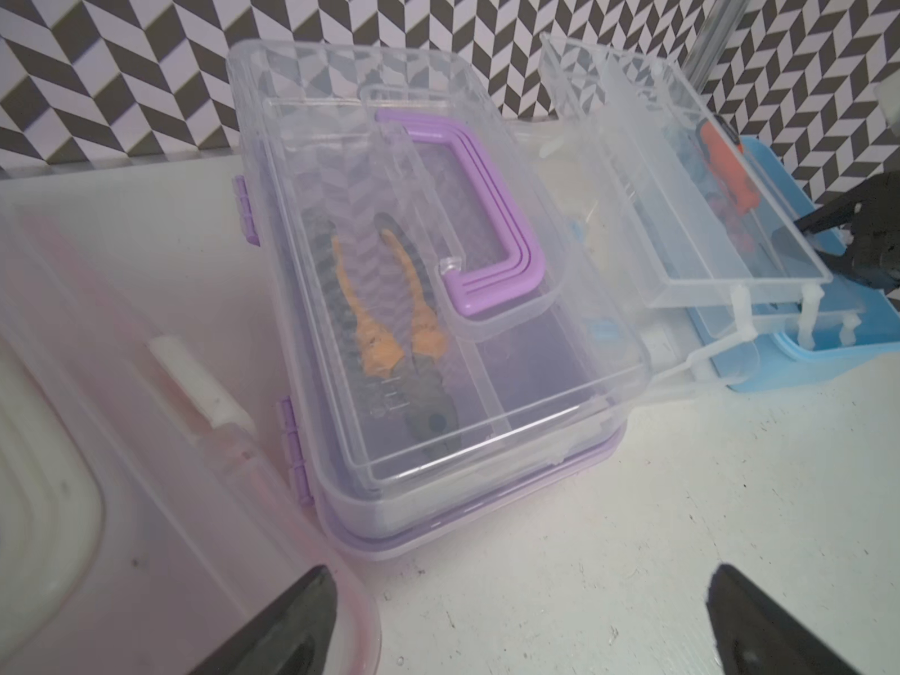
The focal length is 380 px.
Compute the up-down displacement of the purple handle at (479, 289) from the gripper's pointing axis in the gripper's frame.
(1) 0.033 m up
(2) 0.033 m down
1
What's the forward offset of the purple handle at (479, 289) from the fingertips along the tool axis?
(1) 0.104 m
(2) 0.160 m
1
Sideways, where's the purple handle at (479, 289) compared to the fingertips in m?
0.006 m to the left
